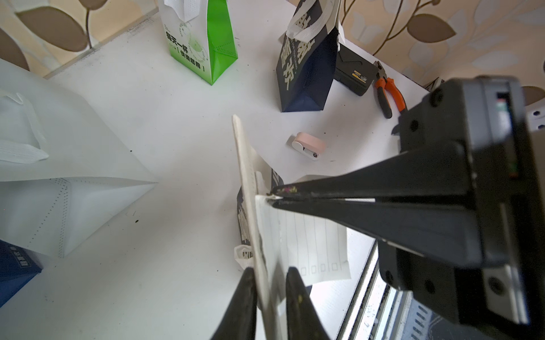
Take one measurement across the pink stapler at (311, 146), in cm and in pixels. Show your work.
True span ≈ 6.3 cm
Endpoints: (294, 137), (322, 152)
Span in pixels = √((322 - 294)² + (152 - 137)²) = 32 px
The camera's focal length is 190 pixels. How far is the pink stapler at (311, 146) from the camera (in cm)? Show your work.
Depth = focal length · true span / span in pixels = 190 · 6.3 / 32 = 37.4 cm
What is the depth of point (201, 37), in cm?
34.2
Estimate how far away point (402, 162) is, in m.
0.087
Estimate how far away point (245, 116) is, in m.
0.412
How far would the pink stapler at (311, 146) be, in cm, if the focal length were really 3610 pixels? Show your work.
Depth = focal length · true span / span in pixels = 3610 · 6.3 / 32 = 710.7 cm
